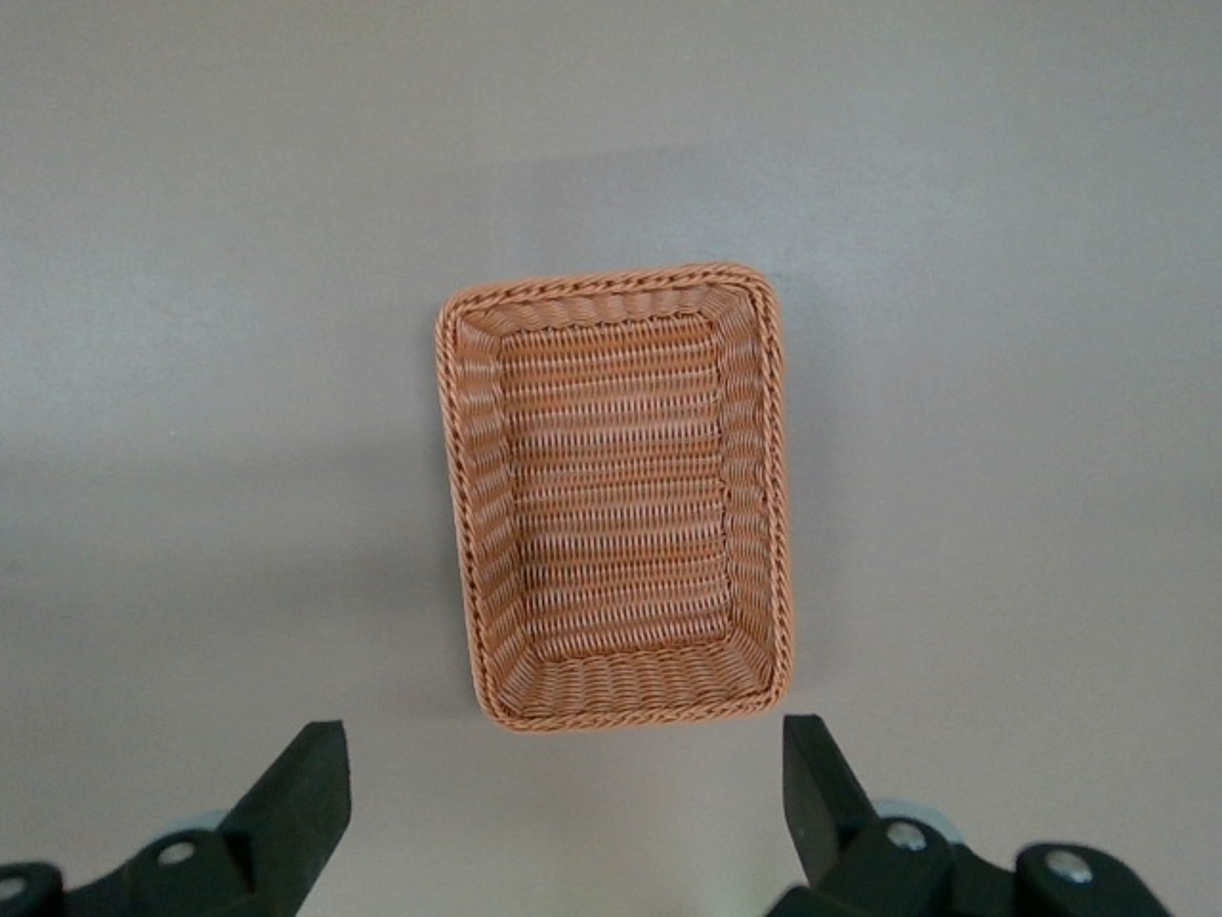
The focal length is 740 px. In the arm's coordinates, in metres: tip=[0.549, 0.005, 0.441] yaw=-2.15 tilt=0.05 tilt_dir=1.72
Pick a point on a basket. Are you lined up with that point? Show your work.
Basket: pixel (613, 400)
Where the gripper would land: (617, 455)
Offset right in the picture ~ -0.002 m
Offset up in the picture ~ 0.044 m
Picture right, in the arm's axes = (cos(yaw), sin(yaw)) = (cos(-2.15), sin(-2.15)) = (-0.547, -0.837)
Picture up, in the arm's axes = (-sin(yaw), cos(yaw)) = (0.837, -0.547)
Move = offset right * picture right + offset up * picture up = -0.002 * (-0.547, -0.837) + 0.044 * (0.837, -0.547) = (0.038, -0.022) m
New position = tip + move = (0.549, 0.005) + (0.038, -0.022) = (0.587, -0.017) m
Distance to move = sqrt(0.038**2 + (-0.022)**2) = 0.044 m
Lined up (within 0.02 m)? 0.044 >= 0.02, so no
